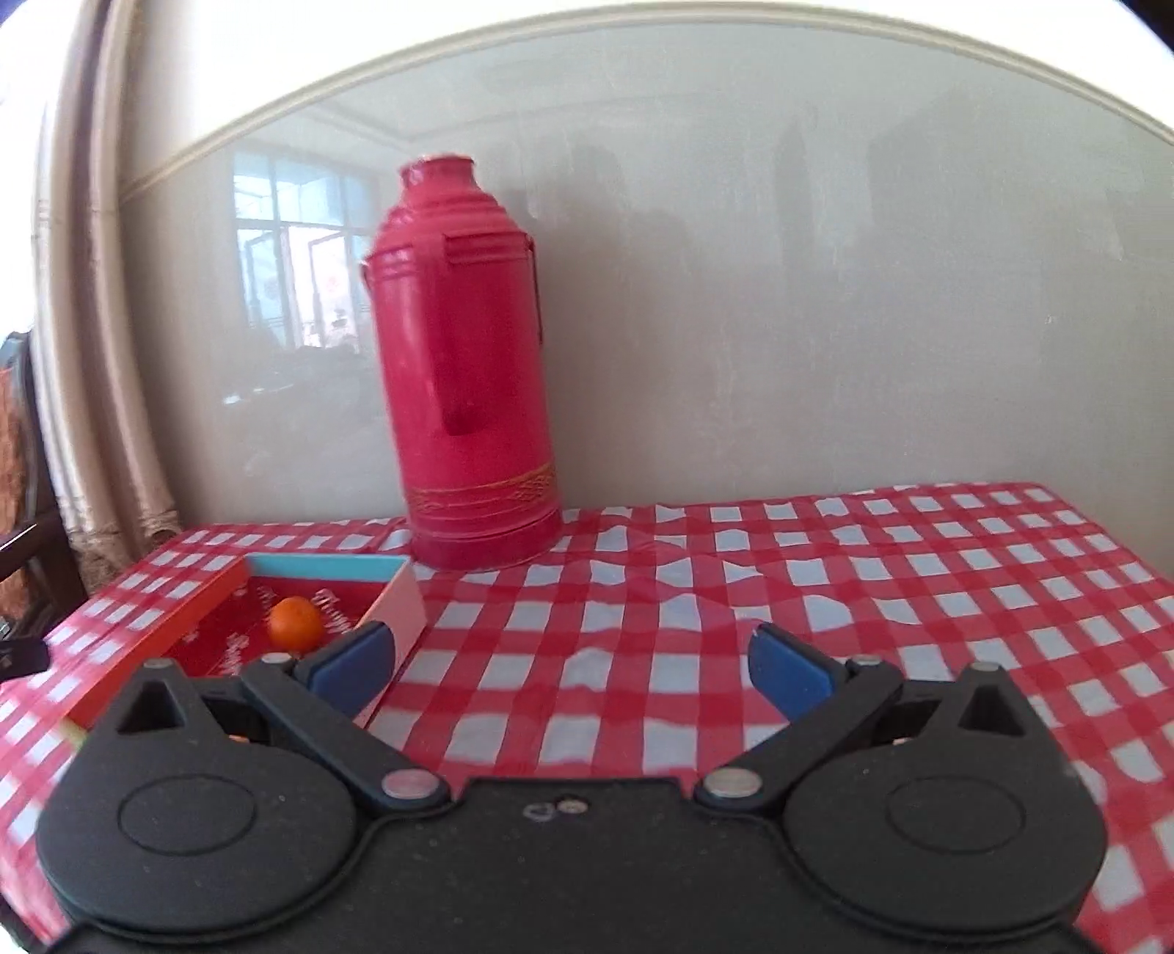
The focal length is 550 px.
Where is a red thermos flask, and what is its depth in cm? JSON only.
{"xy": [450, 263], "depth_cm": 37.5}
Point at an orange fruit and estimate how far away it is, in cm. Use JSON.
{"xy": [295, 621], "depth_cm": 35.9}
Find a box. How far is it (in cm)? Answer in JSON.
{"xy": [218, 627], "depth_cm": 36.0}
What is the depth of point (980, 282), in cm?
44.8
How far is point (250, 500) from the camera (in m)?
0.679
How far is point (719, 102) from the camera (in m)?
0.434
